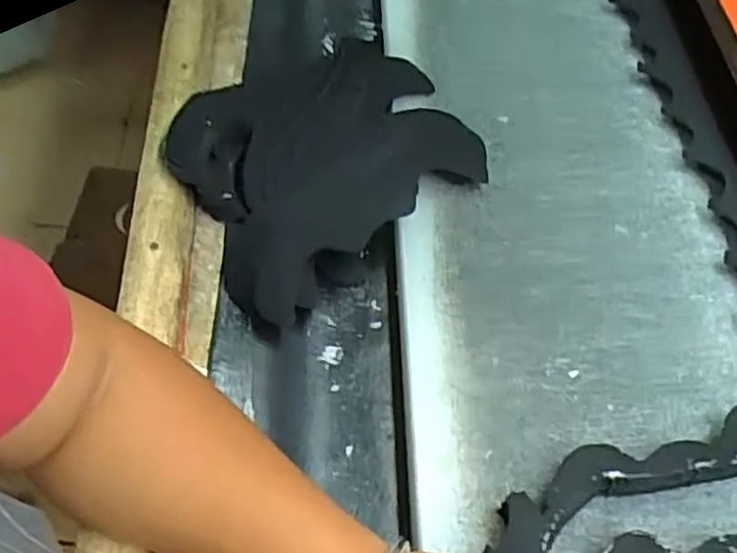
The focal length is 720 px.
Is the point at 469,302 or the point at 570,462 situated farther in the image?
the point at 469,302

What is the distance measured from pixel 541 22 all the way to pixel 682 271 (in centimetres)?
34.4

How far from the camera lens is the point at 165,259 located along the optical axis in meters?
0.517

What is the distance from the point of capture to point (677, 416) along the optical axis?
505 millimetres

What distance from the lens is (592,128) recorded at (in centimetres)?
65.6

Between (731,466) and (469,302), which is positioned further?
(469,302)

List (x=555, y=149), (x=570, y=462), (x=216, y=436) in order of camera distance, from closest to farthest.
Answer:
(x=216, y=436) < (x=570, y=462) < (x=555, y=149)

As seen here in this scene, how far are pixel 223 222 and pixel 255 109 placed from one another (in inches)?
3.98

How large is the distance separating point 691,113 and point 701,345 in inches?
8.88

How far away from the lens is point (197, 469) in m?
0.380

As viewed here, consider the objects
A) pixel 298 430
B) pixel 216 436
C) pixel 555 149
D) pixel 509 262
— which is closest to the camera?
pixel 216 436

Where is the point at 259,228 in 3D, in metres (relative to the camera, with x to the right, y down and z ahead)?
(-0.085, -0.038, 0.563)

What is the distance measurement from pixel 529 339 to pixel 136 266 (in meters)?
0.288

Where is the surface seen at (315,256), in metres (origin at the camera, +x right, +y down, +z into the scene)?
(-0.040, -0.015, 0.545)

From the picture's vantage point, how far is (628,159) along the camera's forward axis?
2.083 feet

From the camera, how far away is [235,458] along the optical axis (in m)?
0.393

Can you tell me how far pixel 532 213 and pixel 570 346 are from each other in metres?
0.126

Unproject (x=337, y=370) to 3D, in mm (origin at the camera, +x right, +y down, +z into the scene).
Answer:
(-23, 70, 536)

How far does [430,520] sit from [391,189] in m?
0.253

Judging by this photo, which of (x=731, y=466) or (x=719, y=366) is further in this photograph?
(x=719, y=366)

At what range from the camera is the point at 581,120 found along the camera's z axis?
26.24 inches

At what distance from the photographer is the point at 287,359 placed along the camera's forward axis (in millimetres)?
528

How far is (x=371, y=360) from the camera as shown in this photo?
1.781ft
